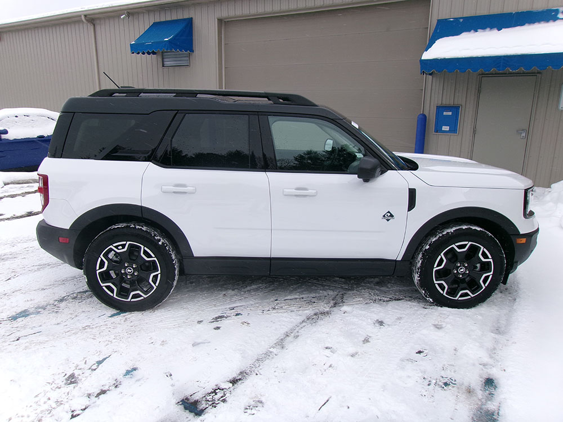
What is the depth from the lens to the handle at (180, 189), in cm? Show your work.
Opposite edges: (161, 189), (195, 190)
Real size parallel to the image plane ≈ 26.3 cm
Apparent size = √((195 - 161)² + (190 - 189)²) = 34 px
Focal length ≈ 440 px
Depth = focal length · real size / apparent size = 440 · 26.3 / 34 = 340.4 cm
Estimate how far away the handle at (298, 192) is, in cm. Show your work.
Opposite edges: (282, 192), (317, 193)
Real size parallel to the image plane ≈ 26.2 cm
Apparent size = √((317 - 282)² + (193 - 192)²) = 35 px
Depth = focal length · real size / apparent size = 440 · 26.2 / 35 = 329.4 cm
